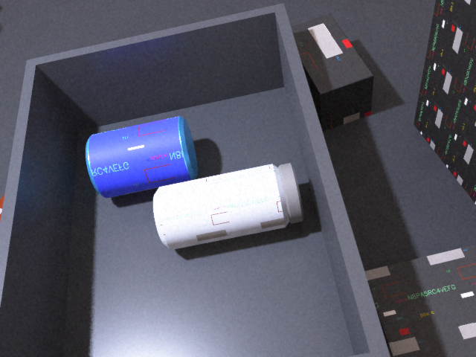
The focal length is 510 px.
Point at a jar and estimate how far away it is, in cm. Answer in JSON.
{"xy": [227, 205], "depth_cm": 50.0}
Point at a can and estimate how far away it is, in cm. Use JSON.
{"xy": [141, 157], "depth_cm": 54.7}
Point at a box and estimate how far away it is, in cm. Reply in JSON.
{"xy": [333, 72], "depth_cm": 57.6}
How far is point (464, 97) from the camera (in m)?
0.474
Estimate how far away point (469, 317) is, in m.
0.448
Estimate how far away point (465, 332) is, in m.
0.441
